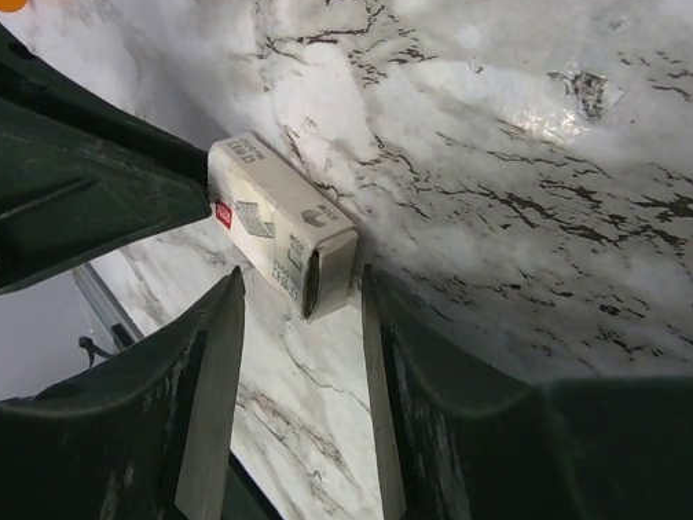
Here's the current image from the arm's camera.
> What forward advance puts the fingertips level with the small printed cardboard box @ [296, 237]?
Still 0.7 centimeters.
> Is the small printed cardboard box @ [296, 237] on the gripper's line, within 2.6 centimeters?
Yes
